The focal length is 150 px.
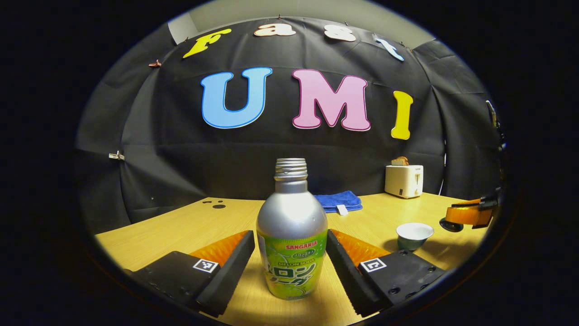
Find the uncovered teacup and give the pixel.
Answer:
(414,235)

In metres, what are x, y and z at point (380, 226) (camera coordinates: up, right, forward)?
(-0.184, 0.235, 0.308)

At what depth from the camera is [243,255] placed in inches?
3.83

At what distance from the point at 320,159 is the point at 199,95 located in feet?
2.027

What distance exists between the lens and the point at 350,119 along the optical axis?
54.6cm

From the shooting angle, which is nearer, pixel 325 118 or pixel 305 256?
pixel 305 256

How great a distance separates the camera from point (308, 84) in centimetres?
50.4

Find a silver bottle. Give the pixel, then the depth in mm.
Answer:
[291,235], 93 mm

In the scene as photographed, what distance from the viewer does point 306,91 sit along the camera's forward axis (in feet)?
1.668

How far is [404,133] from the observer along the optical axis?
607 millimetres

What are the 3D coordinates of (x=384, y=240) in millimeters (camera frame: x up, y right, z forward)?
(-185, 200, 229)

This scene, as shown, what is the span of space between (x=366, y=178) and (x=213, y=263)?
70.5 centimetres

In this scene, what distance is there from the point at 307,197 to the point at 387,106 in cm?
73.8

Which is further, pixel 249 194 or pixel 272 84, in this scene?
pixel 249 194

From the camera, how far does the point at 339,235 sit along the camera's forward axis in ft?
0.402

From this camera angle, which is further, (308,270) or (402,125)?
(402,125)

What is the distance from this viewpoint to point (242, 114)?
19.79 inches

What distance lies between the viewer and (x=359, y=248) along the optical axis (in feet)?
0.302

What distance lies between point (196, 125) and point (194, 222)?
0.429 meters
